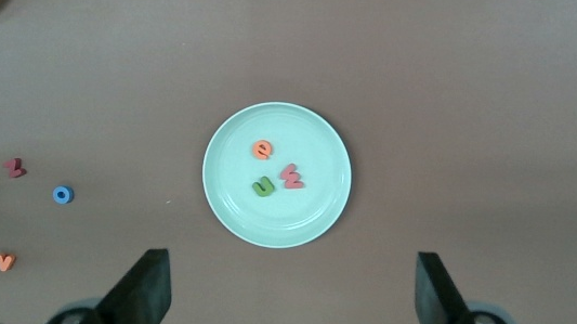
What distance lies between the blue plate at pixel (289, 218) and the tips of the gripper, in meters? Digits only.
0.432
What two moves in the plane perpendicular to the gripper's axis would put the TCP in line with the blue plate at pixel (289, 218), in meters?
left 0.034, then down 0.141
